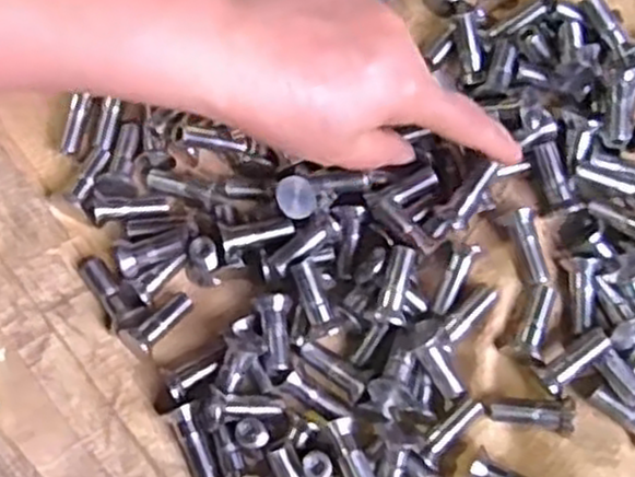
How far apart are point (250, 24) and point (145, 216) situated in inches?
4.97

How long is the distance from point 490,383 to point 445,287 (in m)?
0.047

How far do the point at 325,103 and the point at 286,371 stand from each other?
0.120 meters

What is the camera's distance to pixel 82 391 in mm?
379

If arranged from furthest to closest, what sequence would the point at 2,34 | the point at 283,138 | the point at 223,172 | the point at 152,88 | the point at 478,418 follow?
the point at 223,172
the point at 478,418
the point at 283,138
the point at 152,88
the point at 2,34

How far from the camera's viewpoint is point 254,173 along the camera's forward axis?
41.3 centimetres

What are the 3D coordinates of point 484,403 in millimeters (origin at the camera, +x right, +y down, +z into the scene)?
(73, 72, 371)

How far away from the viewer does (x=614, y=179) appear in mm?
401

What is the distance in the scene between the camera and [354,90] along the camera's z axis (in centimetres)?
33.0

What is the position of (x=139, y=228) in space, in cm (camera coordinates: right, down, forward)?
(-8.5, -0.5, 40.4)

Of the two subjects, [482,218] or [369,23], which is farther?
[482,218]

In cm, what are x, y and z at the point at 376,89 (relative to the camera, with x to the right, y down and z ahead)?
(2.3, -5.8, 33.3)

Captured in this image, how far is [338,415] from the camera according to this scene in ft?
1.226

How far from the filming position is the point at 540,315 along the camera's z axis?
379mm

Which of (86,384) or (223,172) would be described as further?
(223,172)

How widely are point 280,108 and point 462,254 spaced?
117mm

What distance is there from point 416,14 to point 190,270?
0.178m

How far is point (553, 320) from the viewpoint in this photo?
1.287 ft

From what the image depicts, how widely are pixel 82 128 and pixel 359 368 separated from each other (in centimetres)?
17.9

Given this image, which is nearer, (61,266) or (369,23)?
(369,23)

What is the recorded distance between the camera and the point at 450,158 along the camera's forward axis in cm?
40.8

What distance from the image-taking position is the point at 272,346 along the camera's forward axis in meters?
0.377

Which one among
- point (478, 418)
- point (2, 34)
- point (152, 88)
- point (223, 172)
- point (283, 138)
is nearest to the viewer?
point (2, 34)
